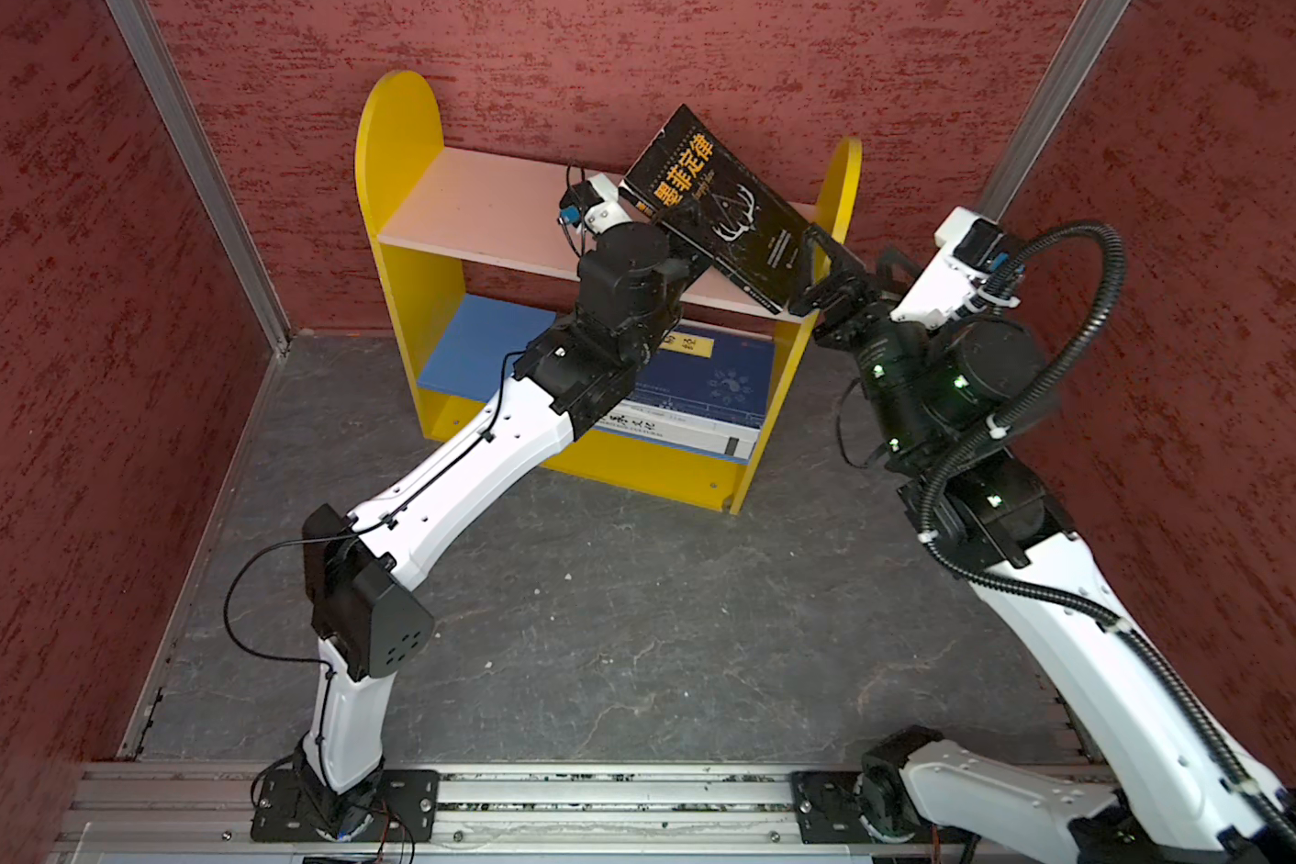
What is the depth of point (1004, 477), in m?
0.47
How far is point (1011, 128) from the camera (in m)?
0.98
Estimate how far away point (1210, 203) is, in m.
0.71
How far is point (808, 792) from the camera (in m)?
0.76
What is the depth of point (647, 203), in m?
0.67
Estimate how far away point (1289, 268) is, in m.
0.63
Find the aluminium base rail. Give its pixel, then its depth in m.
(609, 838), 0.743 m
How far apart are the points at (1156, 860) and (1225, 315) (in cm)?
56.9
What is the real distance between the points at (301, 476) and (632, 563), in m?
0.53
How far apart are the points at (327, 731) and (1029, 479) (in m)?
0.61
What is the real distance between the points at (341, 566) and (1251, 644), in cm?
87.8
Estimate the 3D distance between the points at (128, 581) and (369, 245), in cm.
52.9
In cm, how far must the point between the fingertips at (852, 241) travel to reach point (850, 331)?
10.4
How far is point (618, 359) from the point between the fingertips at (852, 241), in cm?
24.1
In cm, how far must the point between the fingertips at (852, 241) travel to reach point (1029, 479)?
24.6
